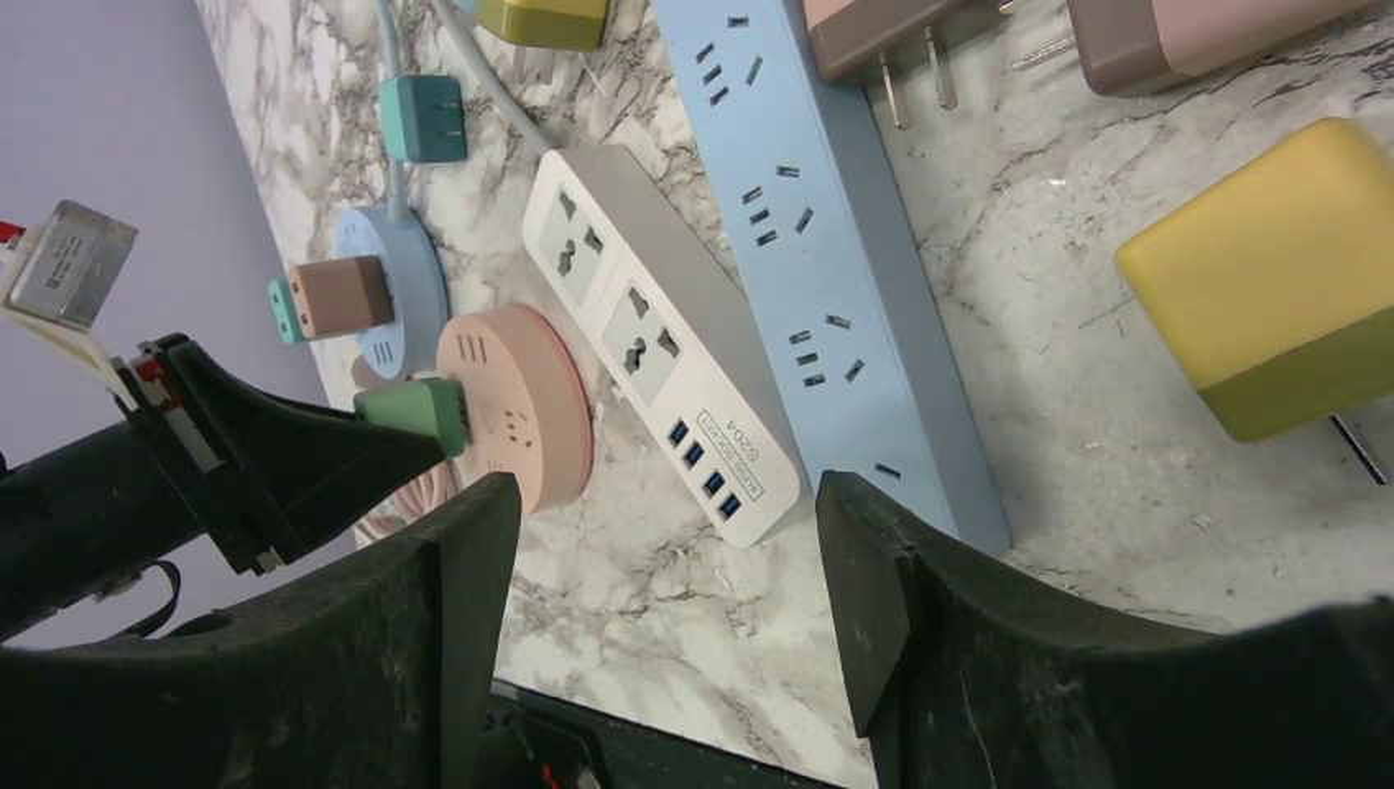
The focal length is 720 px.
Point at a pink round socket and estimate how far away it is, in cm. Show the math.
Pixel: (500, 354)
Endpoints: (493, 312), (543, 509)
Span in the image = √((543 - 493)² + (509 - 312)²) = 203 px
True span ≈ 9.8 cm
Depth = focal length · true span / span in the image = 720 · 9.8 / 203 = 34.8 cm
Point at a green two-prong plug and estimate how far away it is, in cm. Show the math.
Pixel: (418, 406)
Endpoints: (406, 431), (428, 378)
Span in the image = √((428 - 406)² + (431 - 378)²) = 57 px
True span ≈ 2.9 cm
Depth = focal length · true span / span in the image = 720 · 2.9 / 57 = 36.6 cm
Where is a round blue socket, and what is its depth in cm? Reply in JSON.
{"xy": [393, 344], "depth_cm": 43.4}
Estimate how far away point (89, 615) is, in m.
0.587
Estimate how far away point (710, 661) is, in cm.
32.5
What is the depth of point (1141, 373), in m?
0.165
